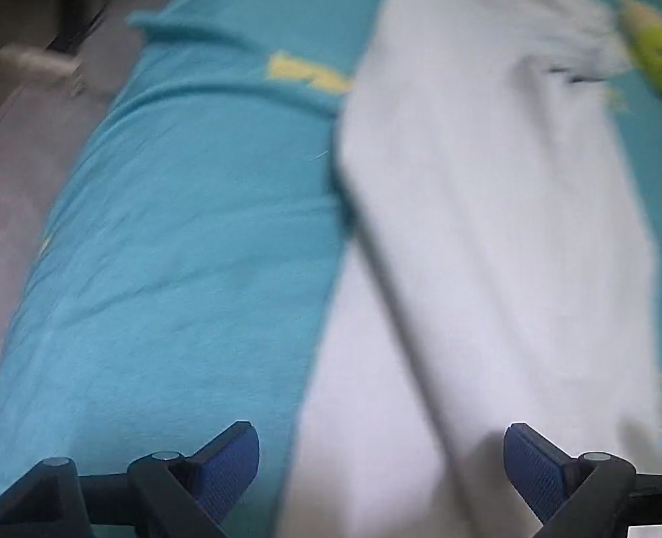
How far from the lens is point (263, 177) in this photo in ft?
0.818

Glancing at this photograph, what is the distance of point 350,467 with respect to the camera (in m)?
0.193

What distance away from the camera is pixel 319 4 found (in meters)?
0.342

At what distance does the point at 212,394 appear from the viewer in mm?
192

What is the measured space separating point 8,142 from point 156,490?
30.17 inches

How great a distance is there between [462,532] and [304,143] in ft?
0.685

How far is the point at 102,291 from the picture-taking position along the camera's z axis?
206mm

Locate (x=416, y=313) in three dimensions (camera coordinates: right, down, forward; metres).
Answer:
(0.038, 0.019, 0.219)

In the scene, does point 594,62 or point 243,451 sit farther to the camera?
point 594,62

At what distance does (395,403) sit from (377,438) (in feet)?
0.059

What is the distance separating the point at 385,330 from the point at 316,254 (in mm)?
48

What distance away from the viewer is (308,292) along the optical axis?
0.736 ft

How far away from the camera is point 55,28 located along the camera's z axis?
0.763 metres

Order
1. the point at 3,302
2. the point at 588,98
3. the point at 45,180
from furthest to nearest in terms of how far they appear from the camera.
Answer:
the point at 45,180, the point at 3,302, the point at 588,98

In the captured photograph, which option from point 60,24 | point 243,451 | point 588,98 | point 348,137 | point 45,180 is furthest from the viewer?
point 60,24

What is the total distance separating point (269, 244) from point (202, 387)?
0.074 m

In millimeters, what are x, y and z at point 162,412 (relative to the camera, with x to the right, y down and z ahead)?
(-67, 55, 184)

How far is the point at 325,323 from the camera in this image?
0.220 m

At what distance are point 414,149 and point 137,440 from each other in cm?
20.0

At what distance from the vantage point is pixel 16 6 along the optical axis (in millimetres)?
763

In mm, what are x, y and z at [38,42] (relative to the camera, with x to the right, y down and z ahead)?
(-542, -422, 739)

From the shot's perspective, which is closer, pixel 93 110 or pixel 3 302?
pixel 3 302

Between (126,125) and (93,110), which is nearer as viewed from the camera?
(126,125)
